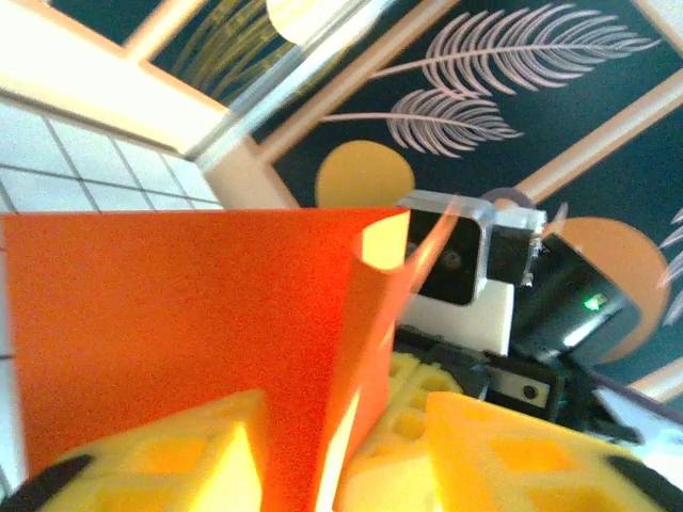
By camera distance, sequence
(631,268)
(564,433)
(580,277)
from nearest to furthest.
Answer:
(564,433)
(580,277)
(631,268)

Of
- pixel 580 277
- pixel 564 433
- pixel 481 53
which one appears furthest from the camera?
pixel 481 53

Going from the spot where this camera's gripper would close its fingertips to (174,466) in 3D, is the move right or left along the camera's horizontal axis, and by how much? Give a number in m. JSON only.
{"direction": "left", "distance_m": 0.030}

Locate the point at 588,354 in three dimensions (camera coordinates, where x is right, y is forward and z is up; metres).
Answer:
(0.142, 0.239, -0.055)

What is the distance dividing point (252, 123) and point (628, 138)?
2.083 feet

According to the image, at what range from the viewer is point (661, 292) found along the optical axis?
625 mm

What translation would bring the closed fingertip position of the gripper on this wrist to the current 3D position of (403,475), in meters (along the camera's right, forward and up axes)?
(0.017, 0.028, -0.029)

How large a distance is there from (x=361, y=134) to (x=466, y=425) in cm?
73.0

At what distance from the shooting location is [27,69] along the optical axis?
491 millimetres

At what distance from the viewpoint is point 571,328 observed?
22.5 centimetres

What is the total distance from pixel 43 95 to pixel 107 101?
0.282 feet

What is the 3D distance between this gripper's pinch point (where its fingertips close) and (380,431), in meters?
0.045

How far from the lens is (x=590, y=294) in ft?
0.724

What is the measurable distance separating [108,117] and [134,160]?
7.6 centimetres

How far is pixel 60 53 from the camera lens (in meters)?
0.500

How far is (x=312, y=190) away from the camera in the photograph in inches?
31.14

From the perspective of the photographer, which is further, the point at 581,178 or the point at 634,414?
the point at 581,178

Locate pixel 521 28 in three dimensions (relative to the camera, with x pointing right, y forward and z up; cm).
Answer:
(29.1, 66.9, 36.9)

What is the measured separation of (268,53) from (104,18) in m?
0.287

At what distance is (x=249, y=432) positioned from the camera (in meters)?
0.077

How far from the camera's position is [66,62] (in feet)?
1.685

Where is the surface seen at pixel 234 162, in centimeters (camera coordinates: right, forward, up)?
(-20.8, 83.5, 19.0)

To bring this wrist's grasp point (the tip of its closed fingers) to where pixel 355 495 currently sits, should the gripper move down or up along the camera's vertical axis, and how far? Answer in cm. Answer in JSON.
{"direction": "down", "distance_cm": 3.3}

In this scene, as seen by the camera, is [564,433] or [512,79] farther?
[512,79]

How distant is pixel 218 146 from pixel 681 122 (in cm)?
76.6

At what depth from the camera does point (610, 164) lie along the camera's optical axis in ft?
2.097
